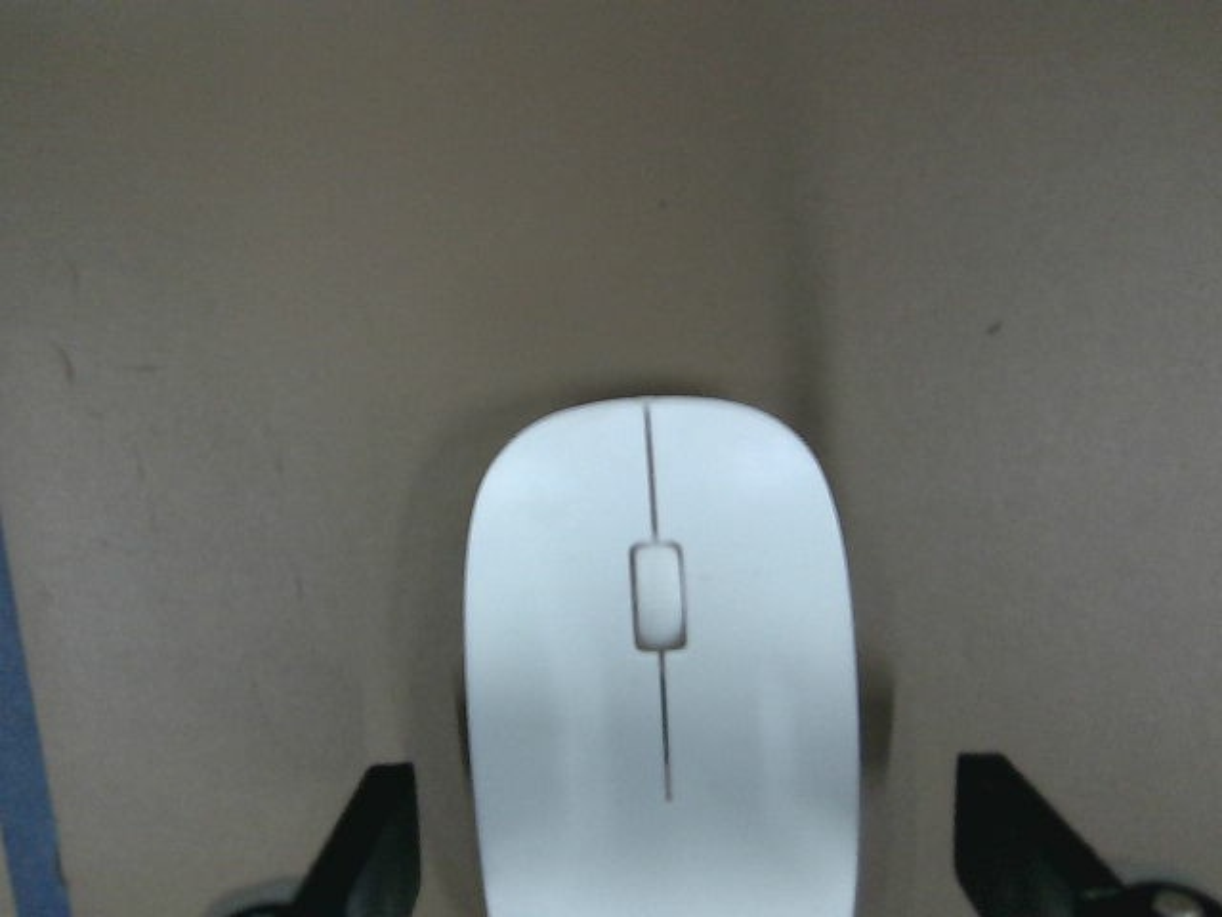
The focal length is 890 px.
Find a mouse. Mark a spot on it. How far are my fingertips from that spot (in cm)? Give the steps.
Where the fingertips would meet: pixel (680, 780), depth: about 16.0 cm
Mouse: pixel (659, 648), depth: about 12.8 cm
Forward = object depth - fingertip depth = 12.8 - 16.0 = -3.2 cm
Right of the fingertips: about -0.6 cm
Down from the fingertips: about -3.1 cm
Straight-line distance = sqrt(forward^2 + right^2 + down^2) = sqrt((-3.2)^2 + (-0.6)^2 + (-3.1)^2) = 4.5 cm
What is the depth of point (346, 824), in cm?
12.5
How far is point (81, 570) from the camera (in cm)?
14.9
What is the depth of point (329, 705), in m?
0.155
